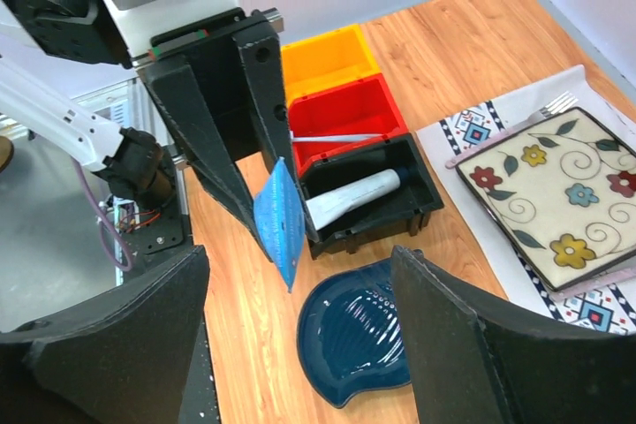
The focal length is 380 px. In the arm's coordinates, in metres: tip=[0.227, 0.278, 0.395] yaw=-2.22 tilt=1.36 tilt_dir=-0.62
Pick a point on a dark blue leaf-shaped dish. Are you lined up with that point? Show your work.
Dark blue leaf-shaped dish: pixel (352, 351)
Going straight down, the gripper lands at: (284, 255)
Offset right in the image ≈ 0.018 m
Offset up in the image ≈ 0.010 m, ignoring height (the point only appears below the landing spot because of the viewpoint)
Image right, in the arm's axes = (cos(yaw), sin(yaw)) = (cos(-2.22), sin(-2.22)) = (-0.605, -0.797)
Image up, in the arm's axes = (-sin(yaw), cos(yaw)) = (0.797, -0.605)
Move = offset right * image right + offset up * image up = 0.018 * (-0.605, -0.797) + 0.010 * (0.797, -0.605) = (-0.003, -0.020) m
New position = tip + move = (0.227, 0.278) + (-0.003, -0.020) = (0.224, 0.258) m
Distance to move = sqrt((-0.003)^2 + (-0.020)^2) = 0.02022 m
Lined up (within 0.02 m)? 0.02022 >= 0.02, so no
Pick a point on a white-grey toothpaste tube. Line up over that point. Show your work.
White-grey toothpaste tube: pixel (336, 202)
Going straight down, the gripper lands at: (284, 255)
Offset right in the image ≈ 0.009 m
Offset up in the image ≈ 0.201 m
Image right, in the arm's axes = (cos(yaw), sin(yaw)) = (cos(-2.22), sin(-2.22)) = (-0.605, -0.797)
Image up, in the arm's axes = (-sin(yaw), cos(yaw)) = (0.797, -0.605)
Move = offset right * image right + offset up * image up = 0.009 * (-0.605, -0.797) + 0.201 * (0.797, -0.605) = (0.155, -0.129) m
New position = tip + move = (0.227, 0.278) + (0.155, -0.129) = (0.382, 0.149) m
Distance to move = sqrt(0.155^2 + (-0.129)^2) = 0.202 m
Lined up before moving (within 0.02 m)? 0.202 >= 0.02, so no
